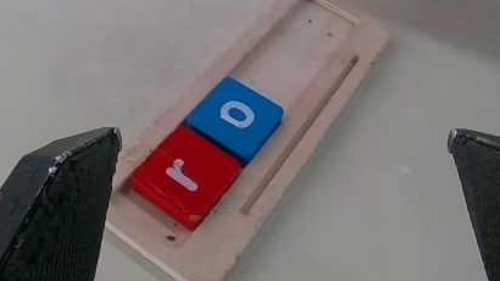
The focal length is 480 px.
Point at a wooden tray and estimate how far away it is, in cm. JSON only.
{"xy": [309, 51], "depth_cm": 23.9}
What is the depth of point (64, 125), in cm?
19.0
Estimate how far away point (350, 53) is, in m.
0.243
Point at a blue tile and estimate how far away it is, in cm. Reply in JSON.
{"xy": [235, 116], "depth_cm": 20.2}
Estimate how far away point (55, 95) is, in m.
0.198
